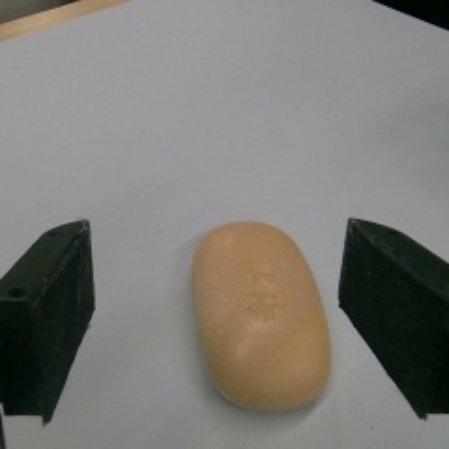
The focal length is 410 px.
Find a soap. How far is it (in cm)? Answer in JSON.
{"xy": [260, 313], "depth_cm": 17.0}
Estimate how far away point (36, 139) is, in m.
0.278
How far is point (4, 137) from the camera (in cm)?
27.9
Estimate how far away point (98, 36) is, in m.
0.368
